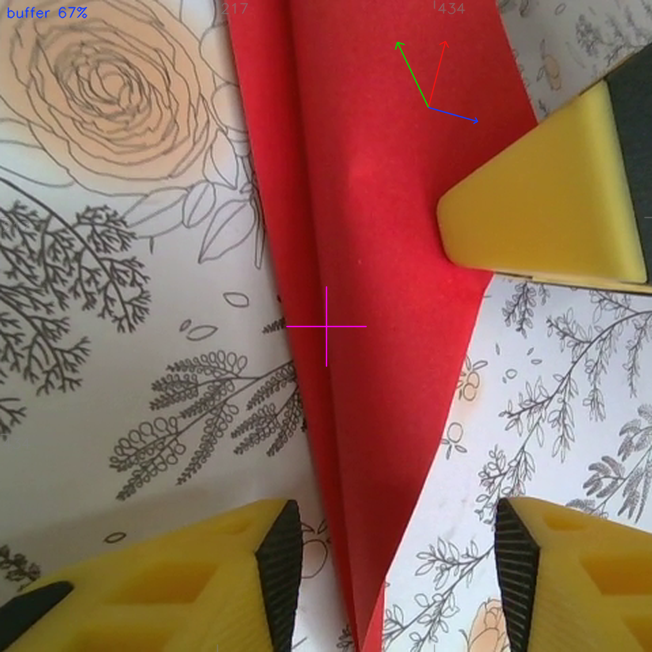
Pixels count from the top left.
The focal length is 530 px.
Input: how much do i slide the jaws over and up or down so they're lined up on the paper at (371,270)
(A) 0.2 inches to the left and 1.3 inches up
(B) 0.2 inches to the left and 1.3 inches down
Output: A
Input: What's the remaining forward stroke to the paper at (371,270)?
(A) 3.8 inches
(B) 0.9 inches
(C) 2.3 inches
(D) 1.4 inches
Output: D
